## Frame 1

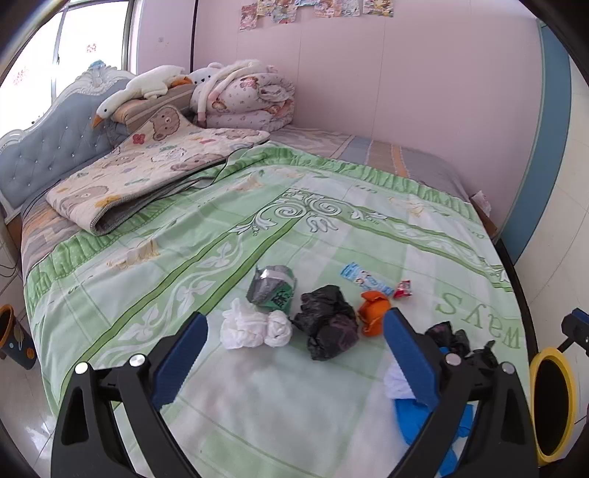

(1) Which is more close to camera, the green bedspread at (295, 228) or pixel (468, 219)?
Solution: the green bedspread at (295, 228)
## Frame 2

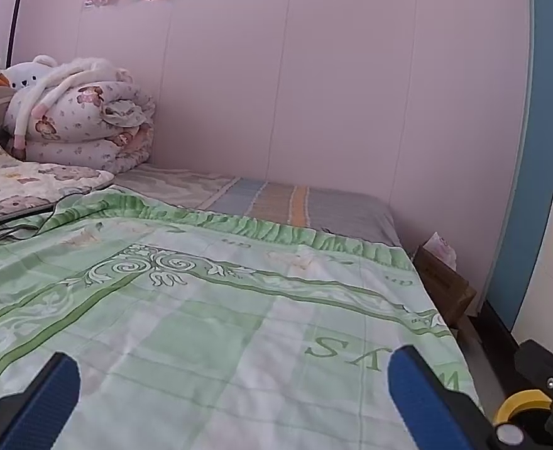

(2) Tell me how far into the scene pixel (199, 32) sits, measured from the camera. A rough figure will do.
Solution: 173 cm
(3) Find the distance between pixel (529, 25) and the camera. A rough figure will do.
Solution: 143 cm
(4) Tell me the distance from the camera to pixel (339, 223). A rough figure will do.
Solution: 122 cm
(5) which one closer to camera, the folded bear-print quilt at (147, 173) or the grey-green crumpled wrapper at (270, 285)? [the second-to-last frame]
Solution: the grey-green crumpled wrapper
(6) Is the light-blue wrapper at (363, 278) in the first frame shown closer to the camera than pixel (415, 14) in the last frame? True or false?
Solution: true
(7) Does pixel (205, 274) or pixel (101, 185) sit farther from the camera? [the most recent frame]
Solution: pixel (101, 185)
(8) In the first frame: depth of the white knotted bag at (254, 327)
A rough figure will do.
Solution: 23 cm
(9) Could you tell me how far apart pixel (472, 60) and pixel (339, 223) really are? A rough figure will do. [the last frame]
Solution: 112 cm
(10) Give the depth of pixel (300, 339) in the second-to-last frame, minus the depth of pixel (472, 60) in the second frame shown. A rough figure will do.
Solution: -128 cm
